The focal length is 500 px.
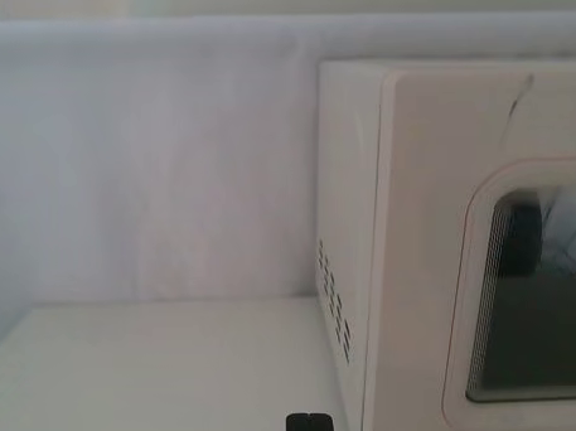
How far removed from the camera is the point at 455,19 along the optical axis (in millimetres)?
493

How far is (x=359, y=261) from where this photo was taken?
0.290 metres

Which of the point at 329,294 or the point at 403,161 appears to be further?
the point at 329,294

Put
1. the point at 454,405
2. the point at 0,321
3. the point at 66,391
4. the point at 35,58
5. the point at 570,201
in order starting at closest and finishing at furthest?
the point at 570,201
the point at 454,405
the point at 66,391
the point at 35,58
the point at 0,321

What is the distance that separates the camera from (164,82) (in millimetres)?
486

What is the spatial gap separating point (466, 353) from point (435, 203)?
0.293 feet

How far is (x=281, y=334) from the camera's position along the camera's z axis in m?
0.491

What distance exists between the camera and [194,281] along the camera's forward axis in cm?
55.3

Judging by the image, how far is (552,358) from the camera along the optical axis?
0.272 meters

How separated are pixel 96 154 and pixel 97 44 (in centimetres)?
10.4

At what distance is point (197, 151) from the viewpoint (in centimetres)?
50.8

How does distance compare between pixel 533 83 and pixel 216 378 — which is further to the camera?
pixel 216 378

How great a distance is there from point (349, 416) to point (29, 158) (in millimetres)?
398

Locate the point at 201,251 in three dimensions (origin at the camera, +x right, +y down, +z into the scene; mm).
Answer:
(-95, 40, 543)

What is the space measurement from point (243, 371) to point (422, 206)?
26.5 centimetres

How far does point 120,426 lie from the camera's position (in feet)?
1.204

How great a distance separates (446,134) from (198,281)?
38.6 cm

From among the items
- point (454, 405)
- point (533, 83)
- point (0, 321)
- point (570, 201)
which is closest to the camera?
point (533, 83)

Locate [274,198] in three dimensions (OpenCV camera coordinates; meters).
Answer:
(-0.015, -0.017, 0.527)

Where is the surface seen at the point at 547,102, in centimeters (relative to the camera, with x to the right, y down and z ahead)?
(11.2, -4.9, 22.1)

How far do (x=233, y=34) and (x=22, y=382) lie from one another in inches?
14.43

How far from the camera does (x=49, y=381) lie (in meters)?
0.422
